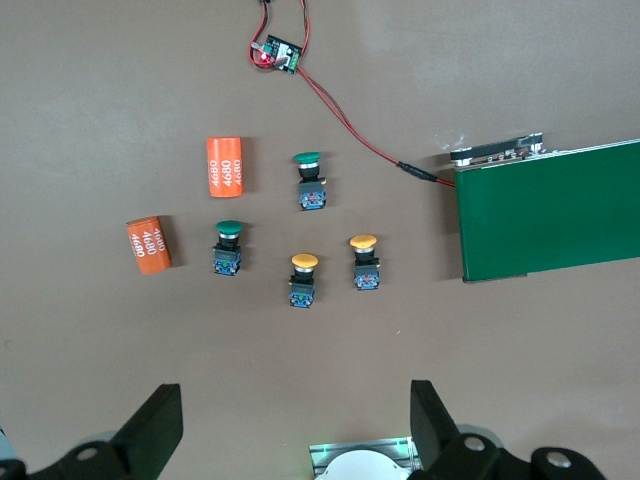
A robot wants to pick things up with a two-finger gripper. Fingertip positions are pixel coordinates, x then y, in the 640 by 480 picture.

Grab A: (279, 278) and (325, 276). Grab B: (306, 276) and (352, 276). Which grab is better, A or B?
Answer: A

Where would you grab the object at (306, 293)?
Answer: [[284, 276], [321, 280]]

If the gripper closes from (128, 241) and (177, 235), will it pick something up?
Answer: Yes

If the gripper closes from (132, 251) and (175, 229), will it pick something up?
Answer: Yes

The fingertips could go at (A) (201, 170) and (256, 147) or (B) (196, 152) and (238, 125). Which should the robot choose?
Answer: A

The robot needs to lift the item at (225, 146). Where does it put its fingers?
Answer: [[207, 166], [251, 166]]

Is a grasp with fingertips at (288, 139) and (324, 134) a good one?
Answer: No

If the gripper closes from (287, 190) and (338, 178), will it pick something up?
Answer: Yes

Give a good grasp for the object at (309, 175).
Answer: [[294, 182], [332, 178]]

